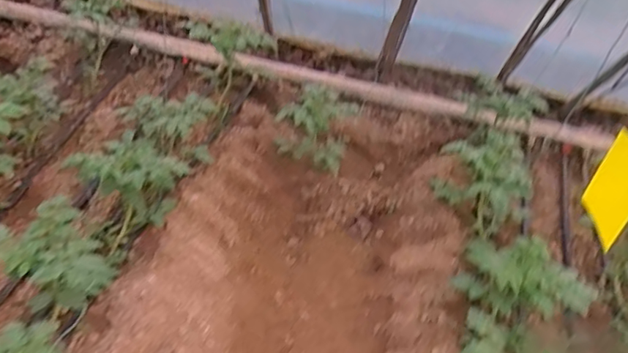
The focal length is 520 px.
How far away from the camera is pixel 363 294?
1.718 m

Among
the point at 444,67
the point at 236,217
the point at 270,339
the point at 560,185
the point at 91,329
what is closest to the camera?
the point at 91,329

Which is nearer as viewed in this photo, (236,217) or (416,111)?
(236,217)

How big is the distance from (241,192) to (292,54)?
1008mm

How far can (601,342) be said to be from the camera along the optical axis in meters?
1.565

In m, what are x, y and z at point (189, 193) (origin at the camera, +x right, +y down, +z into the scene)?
(-0.422, 0.058, 1.762)

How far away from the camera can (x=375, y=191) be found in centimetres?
197.0

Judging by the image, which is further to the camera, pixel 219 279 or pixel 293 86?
pixel 293 86

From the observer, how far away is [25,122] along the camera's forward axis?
1.877 metres

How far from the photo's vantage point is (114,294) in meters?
1.512

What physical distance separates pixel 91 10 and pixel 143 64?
328 mm

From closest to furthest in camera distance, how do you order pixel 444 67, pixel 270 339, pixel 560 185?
1. pixel 270 339
2. pixel 560 185
3. pixel 444 67

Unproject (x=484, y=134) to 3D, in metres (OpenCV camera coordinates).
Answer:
(0.657, -0.162, 1.991)

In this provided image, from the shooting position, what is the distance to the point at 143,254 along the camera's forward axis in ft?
5.301

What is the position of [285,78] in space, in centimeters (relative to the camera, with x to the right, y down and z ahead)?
(-12.2, -42.4, 224.8)

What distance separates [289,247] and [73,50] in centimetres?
130.6

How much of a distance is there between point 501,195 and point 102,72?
1.684 metres

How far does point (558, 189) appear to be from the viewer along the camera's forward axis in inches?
80.39

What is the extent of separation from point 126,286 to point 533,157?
64.78 inches

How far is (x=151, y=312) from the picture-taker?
4.820 feet

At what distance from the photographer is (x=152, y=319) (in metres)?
1.465

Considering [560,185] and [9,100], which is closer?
[9,100]

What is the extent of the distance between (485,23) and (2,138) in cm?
191.1
